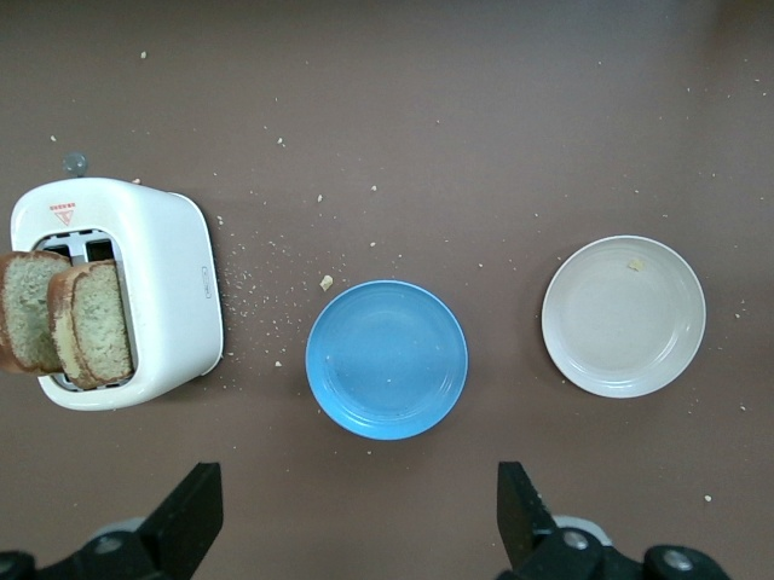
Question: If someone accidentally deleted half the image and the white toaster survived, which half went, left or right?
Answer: Right.

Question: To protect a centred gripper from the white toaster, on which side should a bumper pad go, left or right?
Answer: Left.

